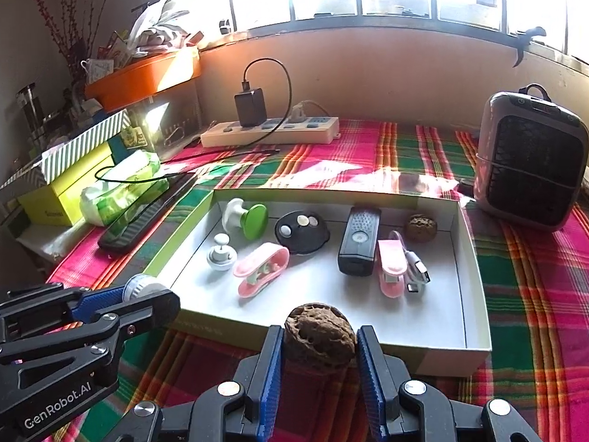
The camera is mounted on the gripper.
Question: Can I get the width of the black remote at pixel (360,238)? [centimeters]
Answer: 2.5 cm

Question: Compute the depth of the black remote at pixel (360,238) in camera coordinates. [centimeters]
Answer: 21.8 cm

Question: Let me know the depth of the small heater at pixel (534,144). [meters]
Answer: 0.187 m

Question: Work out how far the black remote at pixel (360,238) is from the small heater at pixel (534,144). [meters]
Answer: 0.189 m

